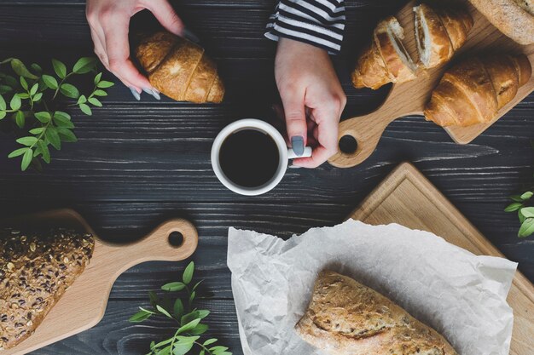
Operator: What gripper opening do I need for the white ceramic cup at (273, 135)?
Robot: Something like 8.0 centimetres.
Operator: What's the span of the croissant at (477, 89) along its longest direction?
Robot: My estimate is 12.6 centimetres.
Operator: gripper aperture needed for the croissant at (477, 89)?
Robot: Close to 6.9 centimetres.
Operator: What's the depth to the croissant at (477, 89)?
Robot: I'd say 76.9 centimetres.
